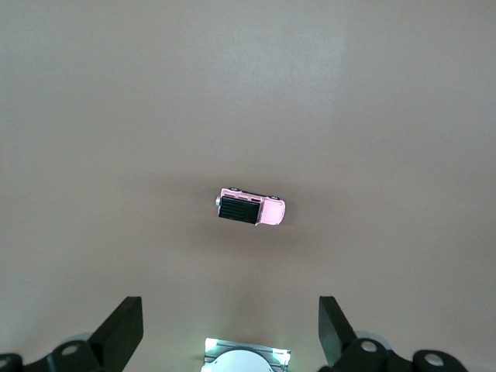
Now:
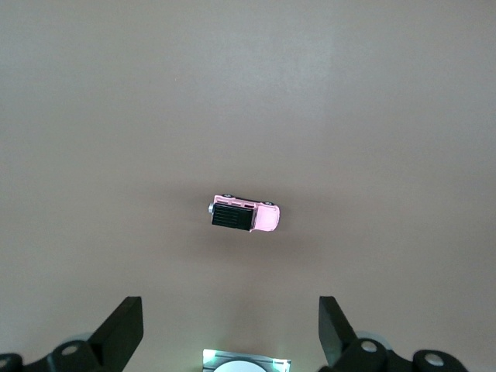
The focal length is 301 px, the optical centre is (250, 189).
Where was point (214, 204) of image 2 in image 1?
[221, 197]
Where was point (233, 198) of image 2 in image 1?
[240, 191]
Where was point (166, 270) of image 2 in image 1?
[171, 261]
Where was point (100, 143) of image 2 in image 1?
[109, 134]
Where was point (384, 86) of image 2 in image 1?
[392, 85]
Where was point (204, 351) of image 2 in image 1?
[207, 340]
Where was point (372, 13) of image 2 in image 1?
[383, 12]
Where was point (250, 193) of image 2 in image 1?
[257, 187]
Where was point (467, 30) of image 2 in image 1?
[477, 32]
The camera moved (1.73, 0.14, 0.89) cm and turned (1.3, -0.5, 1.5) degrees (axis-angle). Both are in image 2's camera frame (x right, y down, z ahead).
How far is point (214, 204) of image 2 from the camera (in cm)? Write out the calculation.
Match in image 1: (221, 197)
Lens distortion: small
With the camera's turn undone = (221, 197) rotated by (-1.3, 0.5, -1.5) degrees = (224, 205)
Shift in x = 224 - 214 = 10 px
Pixels from centre = 224 - 250 = -26 px
Depth = (focal length * move right - pixels from centre * move ahead) / shift = (301 * 1.73 - (-26) * 0.89) / 10 = (520.73 - (-23.14)) / 10 = 543.87 / 10 = 54.4 cm
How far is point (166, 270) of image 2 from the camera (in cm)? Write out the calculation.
Match in image 1: (171, 261)
Lens distortion: small
With the camera's turn undone = (171, 261) rotated by (-1.3, 0.5, -1.5) degrees = (175, 270)
Shift in x = 175 - 166 = 9 px, too small to triangulate
Depth by eye: about 62.4 cm
